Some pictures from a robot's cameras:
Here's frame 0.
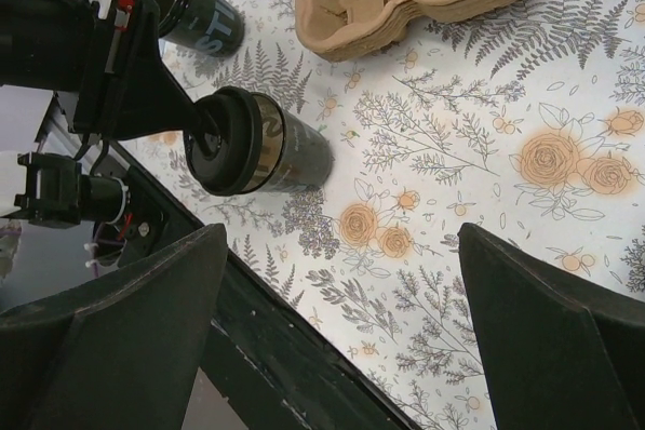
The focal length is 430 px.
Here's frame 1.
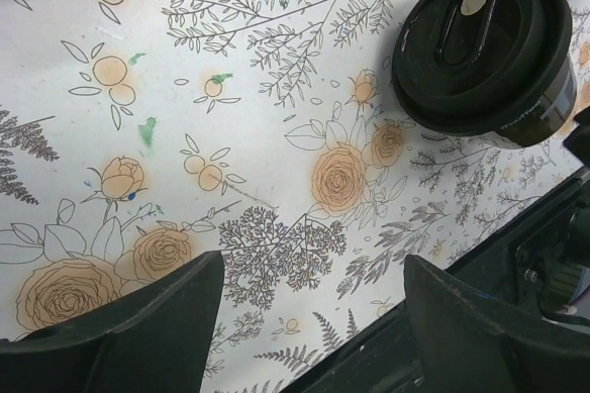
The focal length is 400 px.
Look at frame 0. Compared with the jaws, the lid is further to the left in the image.
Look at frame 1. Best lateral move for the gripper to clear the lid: left.
